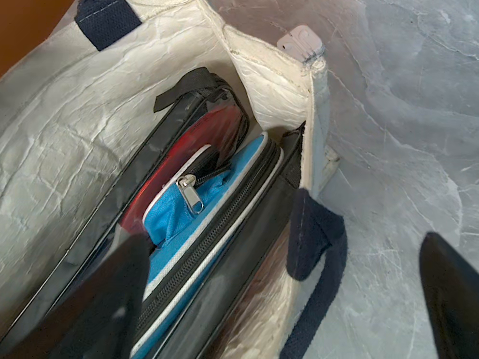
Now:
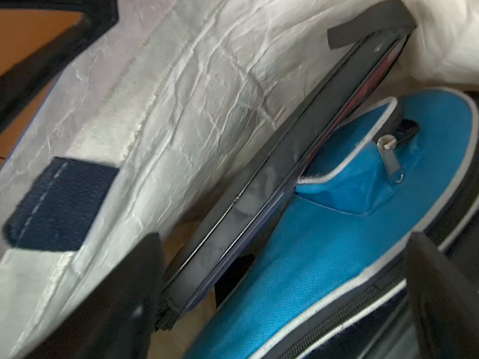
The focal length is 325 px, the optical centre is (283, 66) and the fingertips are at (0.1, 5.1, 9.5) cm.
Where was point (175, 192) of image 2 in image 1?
[8, 255]
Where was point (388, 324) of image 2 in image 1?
[176, 325]
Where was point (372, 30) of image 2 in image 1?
[181, 93]
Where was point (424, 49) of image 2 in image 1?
[249, 103]
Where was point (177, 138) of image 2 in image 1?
[5, 203]
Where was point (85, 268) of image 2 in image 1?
out of view
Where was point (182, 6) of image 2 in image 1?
out of view
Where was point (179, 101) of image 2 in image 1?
[5, 171]
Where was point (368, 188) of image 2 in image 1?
[169, 220]
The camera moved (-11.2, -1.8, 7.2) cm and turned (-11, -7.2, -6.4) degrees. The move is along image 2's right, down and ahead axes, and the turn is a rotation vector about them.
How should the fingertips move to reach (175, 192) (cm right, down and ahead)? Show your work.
Same point in image 1: (8, 255)
Lens distortion: small
Corrected for the turn = (8, 255) rotated by (11, 7.2, 6.4) degrees = (75, 143)
Parallax in x = 75 − 175 = -100 px
Pixels from centre = 75 − 283 = -208 px
Depth = (focal length × move right − pixels from centre × move ahead) ÷ parallax = (325 × (-11.2) − (-208) × 7.2) ÷ (-100) = (-3640 − (-1497.6)) ÷ (-100) = -2142.4 ÷ (-100) = 21.4 cm
Right of the camera ≈ -7.1 cm
Down from the camera ≈ 7.7 cm
Offset = (right, down, depth) − fingertips = (-7.1, 7.7, 21.4) − (0.1, 5.1, 9.5) = (-7.2, 2.6, 11.9) cm
Would closing now pinch that exact spot? no
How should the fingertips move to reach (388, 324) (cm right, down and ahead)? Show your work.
Same point in image 1: (176, 325)
Lens distortion: small
Corrected for the turn = (176, 325) rotated by (11, 7.2, 6.4) degrees = (208, 220)
Parallax in x = 208 − 388 = -180 px
Pixels from centre = 208 − 283 = -75 px
Depth = (focal length × move right − pixels from centre × move ahead) ÷ parallax = (325 × (-11.2) − (-75) × 7.2) ÷ (-180) = (-3640 − (-540)) ÷ (-180) = -3100 ÷ (-180) = 17.2 cm
Right of the camera ≈ 5.6 cm
Down from the camera ≈ 12.7 cm
Offset = (right, down, depth) − fingertips = (5.6, 12.7, 17.2) − (0.1, 5.1, 9.5) = (5.5, 7.6, 7.7) cm
Would closing now pinch that exact spot? no
